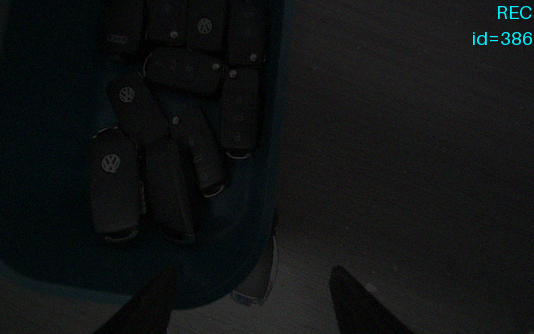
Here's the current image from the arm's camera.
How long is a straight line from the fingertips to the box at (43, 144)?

About 6.1 inches.

